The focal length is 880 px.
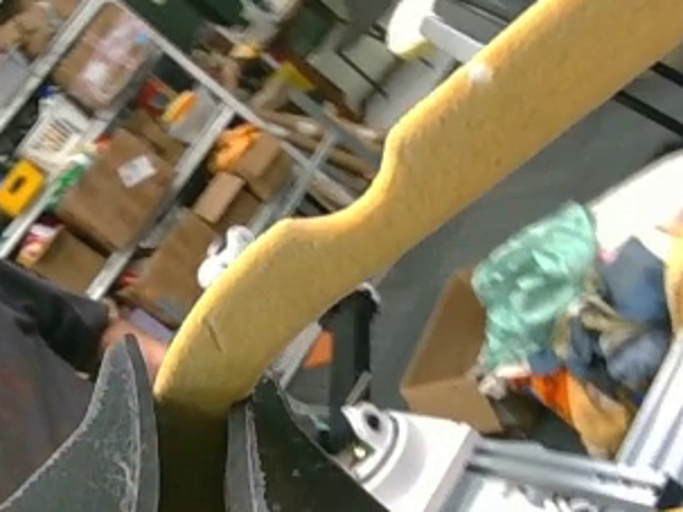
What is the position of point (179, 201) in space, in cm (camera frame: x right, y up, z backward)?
(-64.2, 21.3, -342.8)

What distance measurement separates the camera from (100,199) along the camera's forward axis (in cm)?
321.0

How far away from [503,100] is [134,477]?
55 millimetres

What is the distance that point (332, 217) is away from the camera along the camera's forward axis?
107 mm

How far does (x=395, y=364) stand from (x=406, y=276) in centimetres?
50.9

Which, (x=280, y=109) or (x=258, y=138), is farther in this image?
(x=280, y=109)

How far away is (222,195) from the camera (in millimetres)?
3500

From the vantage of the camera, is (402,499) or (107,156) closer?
(402,499)

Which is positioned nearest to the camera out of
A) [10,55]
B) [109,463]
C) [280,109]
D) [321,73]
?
[109,463]

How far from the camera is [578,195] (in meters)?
2.830

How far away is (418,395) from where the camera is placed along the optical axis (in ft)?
7.799

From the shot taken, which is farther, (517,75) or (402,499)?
(402,499)

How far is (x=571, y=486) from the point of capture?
831 millimetres

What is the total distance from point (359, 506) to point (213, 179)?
11.558ft

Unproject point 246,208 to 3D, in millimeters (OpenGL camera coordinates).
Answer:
(-392, 194, -3598)

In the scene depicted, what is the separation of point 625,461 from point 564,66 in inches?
31.64

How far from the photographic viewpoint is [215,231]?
136.40 inches

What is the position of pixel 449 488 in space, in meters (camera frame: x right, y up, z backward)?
(0.110, -0.242, -0.949)

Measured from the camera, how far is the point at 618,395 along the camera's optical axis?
177.0 centimetres

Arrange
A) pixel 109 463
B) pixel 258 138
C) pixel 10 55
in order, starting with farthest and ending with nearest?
pixel 258 138, pixel 10 55, pixel 109 463

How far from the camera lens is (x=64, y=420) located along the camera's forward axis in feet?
3.325

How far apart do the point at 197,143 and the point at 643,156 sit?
1.659m

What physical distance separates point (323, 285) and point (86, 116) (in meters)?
3.418
